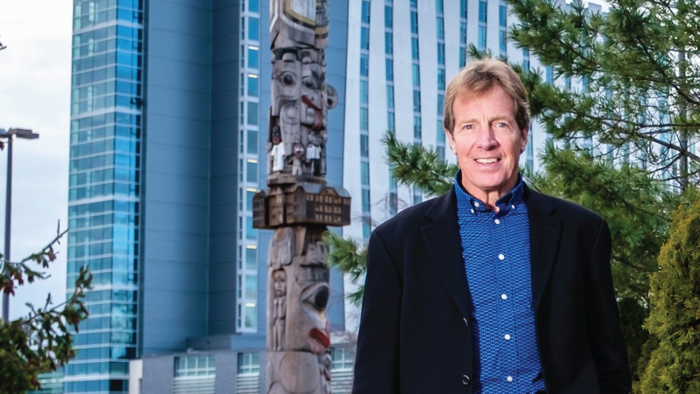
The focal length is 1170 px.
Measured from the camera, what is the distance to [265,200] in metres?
15.0

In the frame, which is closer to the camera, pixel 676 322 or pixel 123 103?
pixel 676 322

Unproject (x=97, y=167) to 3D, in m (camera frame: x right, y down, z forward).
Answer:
(-12.24, -1.40, 56.72)

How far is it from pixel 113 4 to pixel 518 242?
5451 cm

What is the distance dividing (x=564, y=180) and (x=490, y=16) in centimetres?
5860

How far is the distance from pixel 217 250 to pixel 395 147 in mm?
48242

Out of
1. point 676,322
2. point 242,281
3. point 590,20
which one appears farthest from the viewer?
point 242,281

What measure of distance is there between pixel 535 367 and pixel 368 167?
194ft

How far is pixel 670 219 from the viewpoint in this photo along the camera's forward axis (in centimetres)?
886

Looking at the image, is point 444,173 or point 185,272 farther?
point 185,272

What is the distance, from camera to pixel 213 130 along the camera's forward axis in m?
58.6

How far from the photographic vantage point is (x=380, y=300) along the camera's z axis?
126 inches

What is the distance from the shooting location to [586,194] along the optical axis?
895cm

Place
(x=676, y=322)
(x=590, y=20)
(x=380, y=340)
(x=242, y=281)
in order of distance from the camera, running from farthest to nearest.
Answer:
1. (x=242, y=281)
2. (x=590, y=20)
3. (x=676, y=322)
4. (x=380, y=340)

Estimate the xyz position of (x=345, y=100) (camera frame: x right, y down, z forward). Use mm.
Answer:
(-257, -5032, 61156)

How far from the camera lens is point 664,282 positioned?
5316 mm

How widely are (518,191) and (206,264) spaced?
55.2 m

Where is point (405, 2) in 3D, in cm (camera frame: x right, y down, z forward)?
(301, -1049, 6334)

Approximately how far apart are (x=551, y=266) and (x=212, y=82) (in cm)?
5660

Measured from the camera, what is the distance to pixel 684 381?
517 cm

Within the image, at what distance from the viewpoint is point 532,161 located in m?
71.8

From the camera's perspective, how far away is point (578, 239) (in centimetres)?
320

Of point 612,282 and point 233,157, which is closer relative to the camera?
point 612,282
